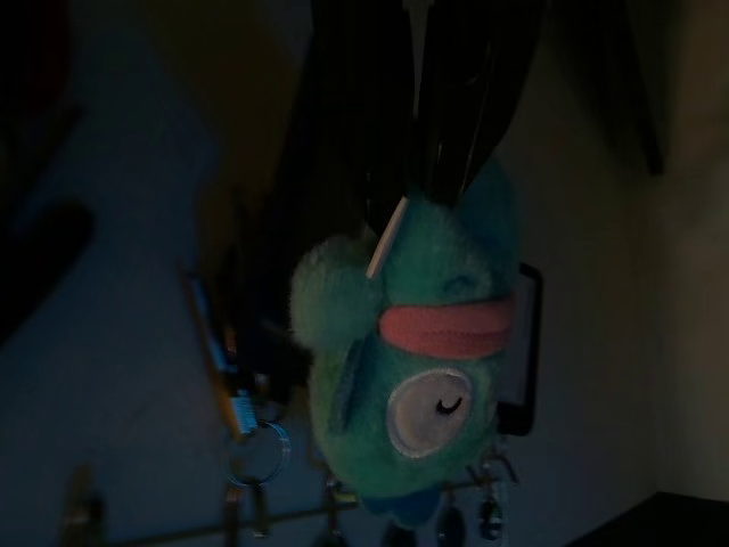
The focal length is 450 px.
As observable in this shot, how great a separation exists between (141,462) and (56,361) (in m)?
0.038

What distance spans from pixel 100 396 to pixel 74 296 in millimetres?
29

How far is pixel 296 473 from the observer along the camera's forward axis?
6.54 inches

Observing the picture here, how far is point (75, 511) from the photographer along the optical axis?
4.61 inches

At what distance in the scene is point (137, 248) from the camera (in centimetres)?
13.8

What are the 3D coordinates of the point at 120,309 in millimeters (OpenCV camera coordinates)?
(-72, 8, 132)

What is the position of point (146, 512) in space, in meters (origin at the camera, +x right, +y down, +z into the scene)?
(-0.064, 0.068, 0.131)

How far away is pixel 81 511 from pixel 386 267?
0.105m

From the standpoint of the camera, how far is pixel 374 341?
9.7 cm

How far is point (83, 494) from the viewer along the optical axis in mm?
119

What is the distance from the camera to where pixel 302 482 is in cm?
16.7

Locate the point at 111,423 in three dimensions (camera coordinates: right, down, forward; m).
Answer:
(-0.072, 0.040, 0.127)

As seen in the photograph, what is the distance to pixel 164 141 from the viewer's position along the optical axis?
14.9 cm

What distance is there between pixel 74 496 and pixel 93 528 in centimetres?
1.0

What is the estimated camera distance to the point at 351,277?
0.092 m

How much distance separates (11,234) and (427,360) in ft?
0.362

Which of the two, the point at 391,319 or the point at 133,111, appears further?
the point at 133,111

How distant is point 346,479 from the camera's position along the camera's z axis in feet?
0.371

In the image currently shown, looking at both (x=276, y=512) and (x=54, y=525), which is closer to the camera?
(x=54, y=525)

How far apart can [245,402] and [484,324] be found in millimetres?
92
